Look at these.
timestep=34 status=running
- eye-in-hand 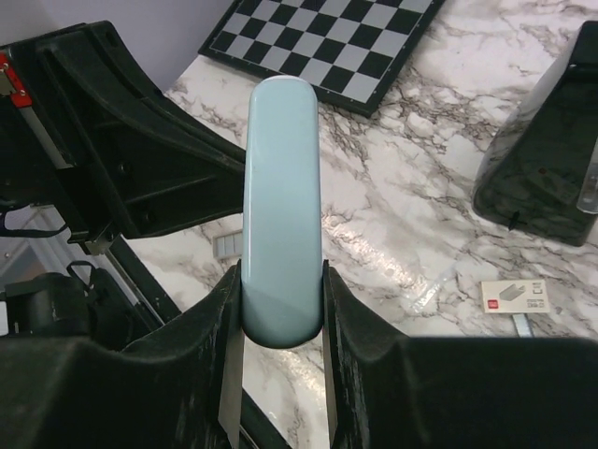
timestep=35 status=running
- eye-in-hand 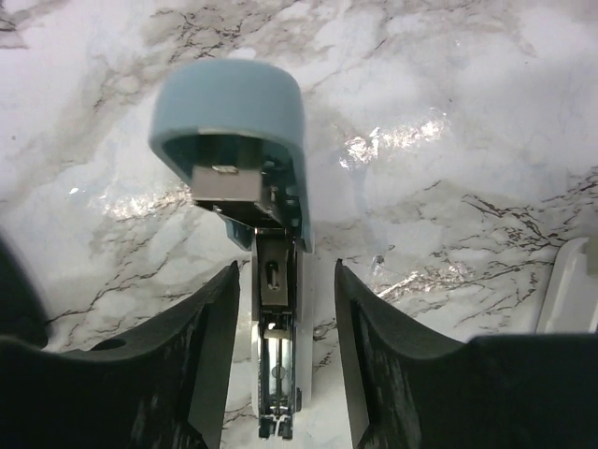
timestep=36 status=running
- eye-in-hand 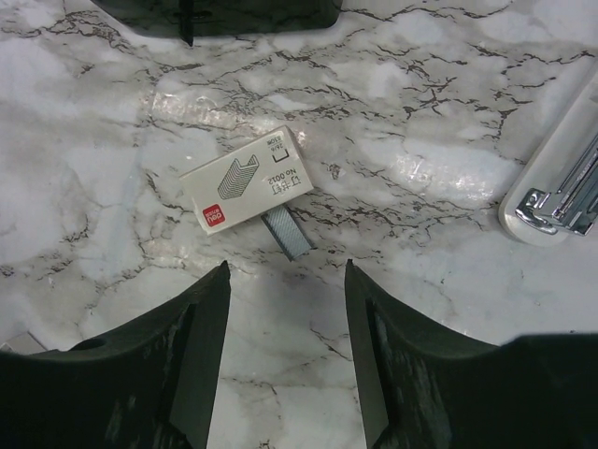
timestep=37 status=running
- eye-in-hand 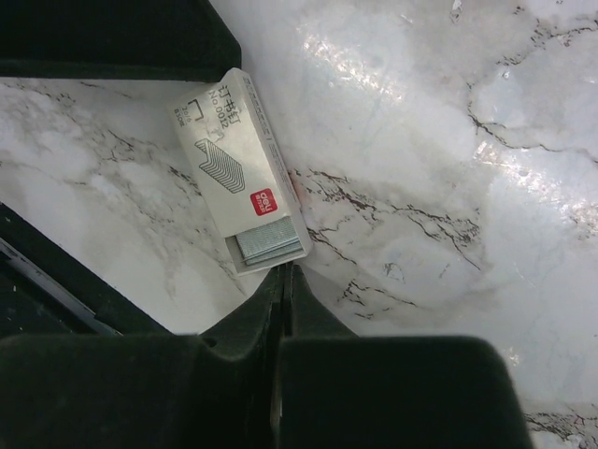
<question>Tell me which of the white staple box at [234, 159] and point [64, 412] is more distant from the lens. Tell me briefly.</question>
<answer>The white staple box at [234, 159], by depth.</answer>
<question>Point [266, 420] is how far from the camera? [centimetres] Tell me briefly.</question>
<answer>7.1 cm.</answer>
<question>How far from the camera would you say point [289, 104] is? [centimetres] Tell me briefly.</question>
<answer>Close to 14.1 cm.</answer>
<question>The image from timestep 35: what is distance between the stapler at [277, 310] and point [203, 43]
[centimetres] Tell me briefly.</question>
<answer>Roughly 12.2 cm in a straight line.</answer>
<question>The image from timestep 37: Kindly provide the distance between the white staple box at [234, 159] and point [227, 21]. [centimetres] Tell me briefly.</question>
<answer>Estimated: 5.5 cm.</answer>
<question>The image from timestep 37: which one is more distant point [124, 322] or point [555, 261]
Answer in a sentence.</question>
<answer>Point [124, 322] is farther.</answer>
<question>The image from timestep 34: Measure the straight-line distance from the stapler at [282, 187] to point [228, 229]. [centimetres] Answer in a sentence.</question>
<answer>They're about 35.1 cm apart.</answer>
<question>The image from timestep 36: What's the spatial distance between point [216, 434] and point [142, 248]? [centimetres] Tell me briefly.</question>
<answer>Straight line: 10.8 cm.</answer>
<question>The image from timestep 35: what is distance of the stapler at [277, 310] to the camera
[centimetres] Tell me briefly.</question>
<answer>Looks like 14.8 cm.</answer>
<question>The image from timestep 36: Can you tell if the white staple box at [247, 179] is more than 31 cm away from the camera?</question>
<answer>nope</answer>
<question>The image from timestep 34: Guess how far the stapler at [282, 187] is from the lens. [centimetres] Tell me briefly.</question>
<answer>Close to 14.2 cm.</answer>
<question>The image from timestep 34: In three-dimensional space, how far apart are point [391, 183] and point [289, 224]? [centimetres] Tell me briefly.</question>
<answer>About 31.6 cm.</answer>
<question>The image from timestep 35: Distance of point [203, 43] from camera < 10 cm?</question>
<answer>nope</answer>
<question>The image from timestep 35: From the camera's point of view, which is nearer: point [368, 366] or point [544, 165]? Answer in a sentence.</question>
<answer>Point [368, 366] is closer.</answer>
